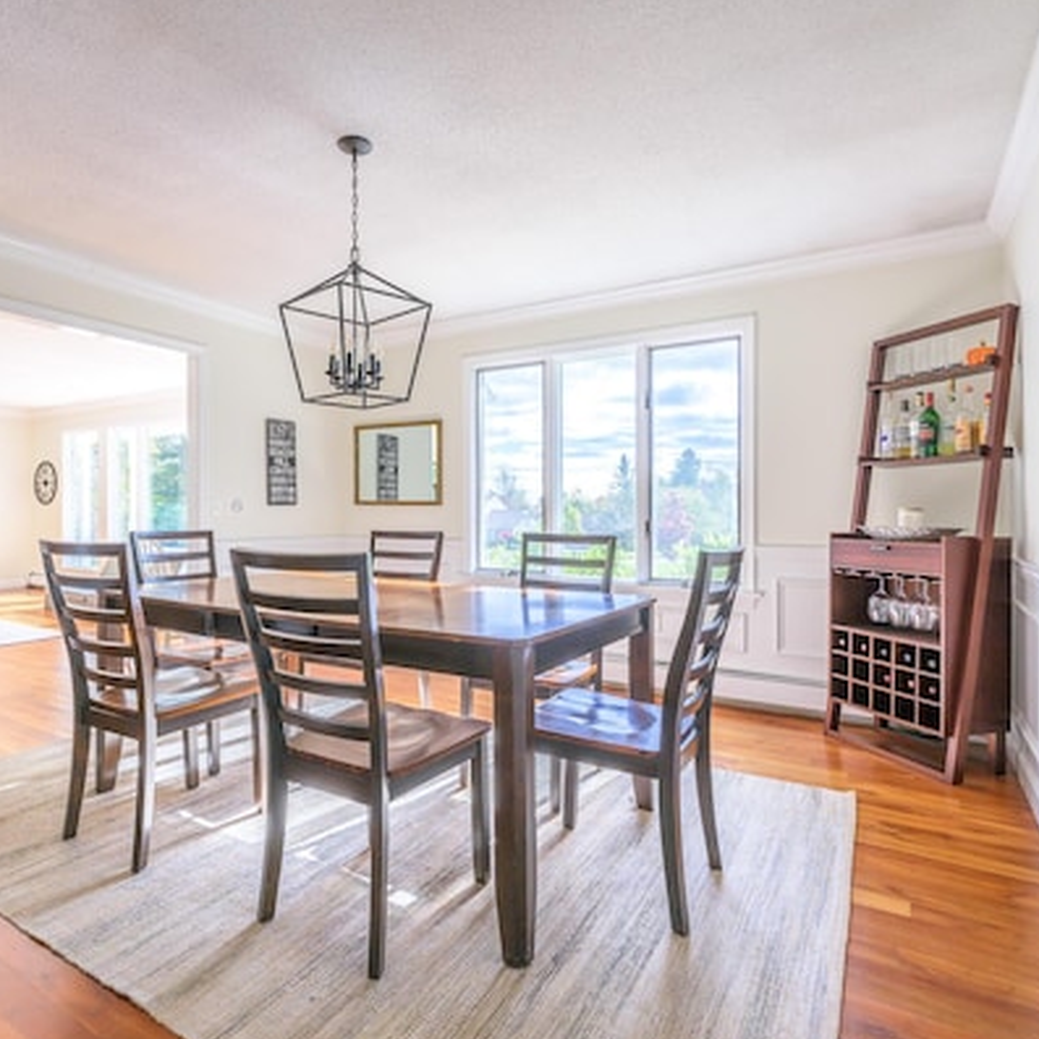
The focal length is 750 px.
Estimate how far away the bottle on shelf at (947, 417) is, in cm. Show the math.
Endpoints: (949, 379), (948, 455)
Actual size: about 34.5 cm
Size in the image = sqrt((949 - 948)^2 + (455 - 379)^2) = 76 px
Depth = focal length * actual size / size in the image = 750 * 34.5 / 76 = 340.5 cm
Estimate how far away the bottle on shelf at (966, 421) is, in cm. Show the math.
Endpoints: (964, 381), (964, 452)
Actual size: about 29.8 cm
Size in the image = 452 - 381 = 71 px
Depth = focal length * actual size / size in the image = 750 * 29.8 / 71 = 314.8 cm
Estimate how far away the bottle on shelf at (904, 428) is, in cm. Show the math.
Endpoints: (903, 397), (902, 458)
Actual size: about 26.9 cm
Size in the image = sqrt((903 - 902)^2 + (458 - 397)^2) = 61 px
Depth = focal length * actual size / size in the image = 750 * 26.9 / 61 = 330.7 cm
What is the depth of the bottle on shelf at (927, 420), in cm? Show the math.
Endpoints: (930, 391), (927, 458)
Actual size: about 29.0 cm
Size in the image = sqrt((930 - 927)^2 + (458 - 391)^2) = 67 px
Depth = focal length * actual size / size in the image = 750 * 29.0 / 67 = 324.6 cm
